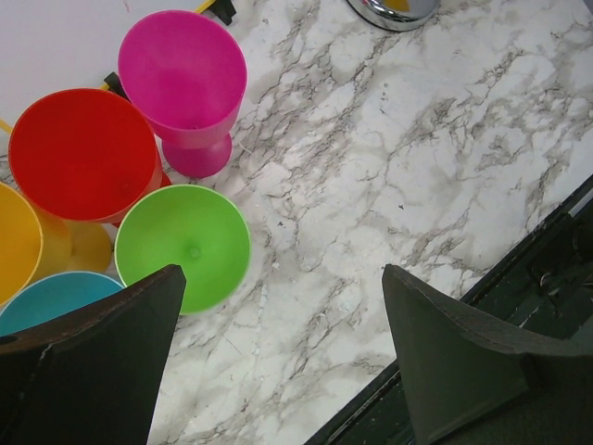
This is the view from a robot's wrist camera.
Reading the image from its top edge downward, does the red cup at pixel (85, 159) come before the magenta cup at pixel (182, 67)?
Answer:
No.
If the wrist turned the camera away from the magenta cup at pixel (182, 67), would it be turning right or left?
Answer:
Right.
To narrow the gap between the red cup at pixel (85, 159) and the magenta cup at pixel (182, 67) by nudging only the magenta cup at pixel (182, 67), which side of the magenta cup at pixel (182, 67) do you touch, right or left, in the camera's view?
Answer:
Right.
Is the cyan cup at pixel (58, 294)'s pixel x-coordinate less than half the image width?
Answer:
Yes.
